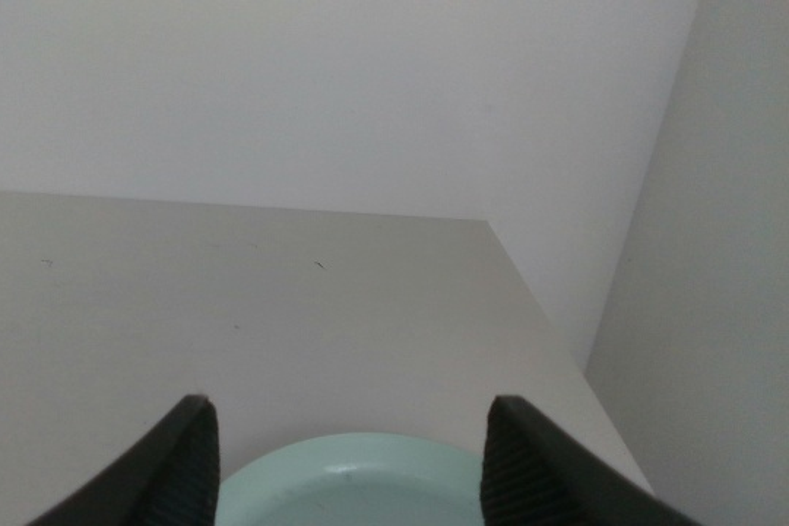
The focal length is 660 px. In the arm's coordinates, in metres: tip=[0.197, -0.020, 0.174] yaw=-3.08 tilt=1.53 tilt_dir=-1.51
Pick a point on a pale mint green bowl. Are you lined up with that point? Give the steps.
Pale mint green bowl: at (355, 479)
Where the gripper would land if lowered vertically: below the image
Gap right in the image ≈ 0.016 m
Gap up in the image ≈ 0.166 m
Image right, in the arm's axes = (cos(yaw), sin(yaw)) = (cos(-3.08), sin(-3.08)) = (-0.998, -0.062)
Image up, in the arm's axes = (-sin(yaw), cos(yaw)) = (0.062, -0.998)
Move = gap right × image right + gap up × image up = 0.016 × (-0.998, -0.062) + 0.166 × (0.062, -0.998) = (-0.006, -0.167) m
New position = tip + move = (0.197, -0.020) + (-0.006, -0.167) = (0.191, -0.187) m
Distance to move = √((-0.006)² + (-0.167)²) = 0.167 m
Lined up (within 0.02 m)? 0.167 ≥ 0.02, so no
